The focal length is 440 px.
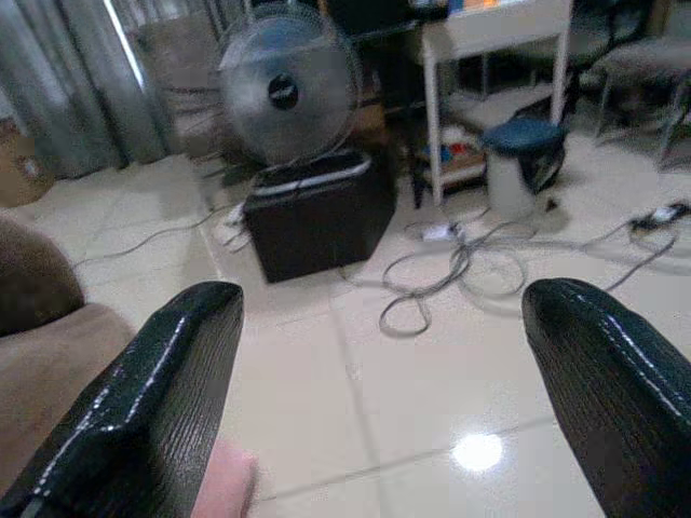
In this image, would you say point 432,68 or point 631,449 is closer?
point 631,449

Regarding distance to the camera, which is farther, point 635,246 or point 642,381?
point 635,246

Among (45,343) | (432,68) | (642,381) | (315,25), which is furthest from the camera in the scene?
(432,68)

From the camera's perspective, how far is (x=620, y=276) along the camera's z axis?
1.231 metres

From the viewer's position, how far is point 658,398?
62 mm

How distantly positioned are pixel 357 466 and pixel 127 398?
96.3cm

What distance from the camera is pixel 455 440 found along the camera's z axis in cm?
93.1

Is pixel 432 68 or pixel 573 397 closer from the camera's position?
pixel 573 397

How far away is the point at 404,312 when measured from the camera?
128.0 centimetres

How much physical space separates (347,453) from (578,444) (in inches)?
37.46

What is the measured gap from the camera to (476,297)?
1.274m

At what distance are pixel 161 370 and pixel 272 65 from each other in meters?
1.343

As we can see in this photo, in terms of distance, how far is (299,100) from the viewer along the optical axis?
1.286 metres

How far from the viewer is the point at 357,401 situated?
1057mm

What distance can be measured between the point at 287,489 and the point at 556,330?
0.961m

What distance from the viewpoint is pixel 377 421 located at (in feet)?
3.292

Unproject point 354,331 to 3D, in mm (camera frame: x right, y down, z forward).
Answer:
(20, 207, 1252)

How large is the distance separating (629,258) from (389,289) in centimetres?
70.8

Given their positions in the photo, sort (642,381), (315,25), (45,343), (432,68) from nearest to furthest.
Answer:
(642,381) < (45,343) < (315,25) < (432,68)

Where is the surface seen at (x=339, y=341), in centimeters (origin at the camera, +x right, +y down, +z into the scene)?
(-2.3, 23.1, 123.4)

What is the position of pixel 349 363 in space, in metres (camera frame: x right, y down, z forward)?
(0.004, 0.274, 1.162)

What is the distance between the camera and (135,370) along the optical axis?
6.5 centimetres

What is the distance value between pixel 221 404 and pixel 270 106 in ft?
4.304
